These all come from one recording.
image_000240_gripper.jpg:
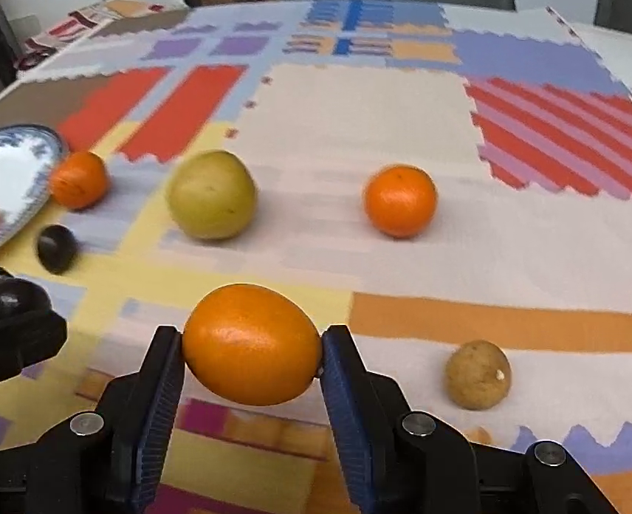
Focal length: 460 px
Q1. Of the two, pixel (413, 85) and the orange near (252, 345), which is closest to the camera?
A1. Closer: the orange near (252, 345)

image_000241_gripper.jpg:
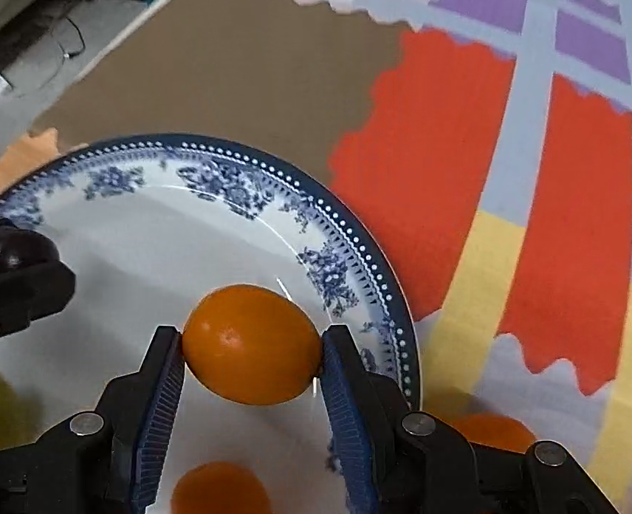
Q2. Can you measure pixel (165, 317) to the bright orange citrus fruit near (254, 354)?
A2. Close to 0.075 meters.

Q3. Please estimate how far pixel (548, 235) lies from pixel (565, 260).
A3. The distance is about 0.014 meters.

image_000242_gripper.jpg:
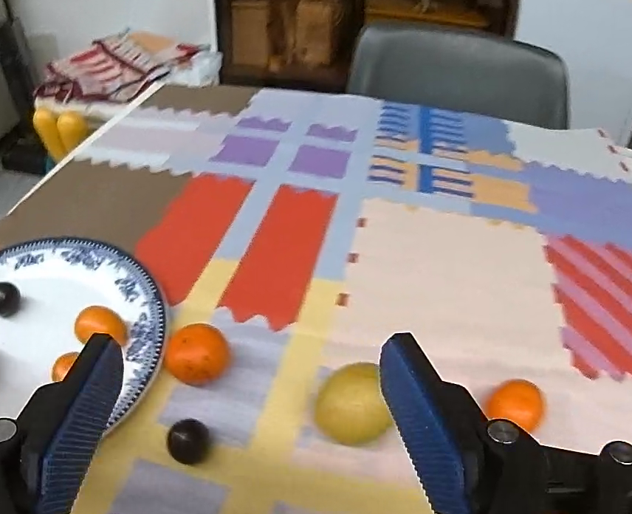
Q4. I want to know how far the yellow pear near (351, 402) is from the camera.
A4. That's 0.237 meters.

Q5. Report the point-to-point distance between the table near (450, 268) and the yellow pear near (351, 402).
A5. 0.184 meters or so.

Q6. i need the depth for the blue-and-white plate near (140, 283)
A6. Looks like 0.327 meters.

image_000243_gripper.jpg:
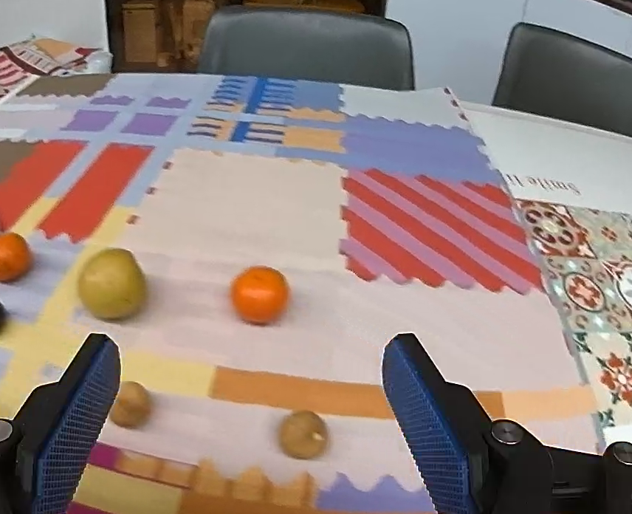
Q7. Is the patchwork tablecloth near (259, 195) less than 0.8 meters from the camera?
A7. yep

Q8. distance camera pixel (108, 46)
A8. 1.200 meters.

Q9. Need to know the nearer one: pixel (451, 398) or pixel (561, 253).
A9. Pixel (451, 398) is nearer.

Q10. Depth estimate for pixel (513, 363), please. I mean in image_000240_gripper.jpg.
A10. Estimated at 0.190 meters.

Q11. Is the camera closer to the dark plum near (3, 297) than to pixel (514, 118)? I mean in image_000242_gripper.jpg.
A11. yep

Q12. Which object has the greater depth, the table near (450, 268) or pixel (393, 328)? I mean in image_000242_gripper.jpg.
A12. It's the table near (450, 268).

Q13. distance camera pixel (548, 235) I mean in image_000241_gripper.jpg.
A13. 0.186 meters, roughly.

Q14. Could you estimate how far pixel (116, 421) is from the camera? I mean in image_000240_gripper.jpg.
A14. 0.077 meters from the camera.

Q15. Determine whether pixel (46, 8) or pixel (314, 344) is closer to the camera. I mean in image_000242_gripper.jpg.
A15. Pixel (314, 344) is nearer.

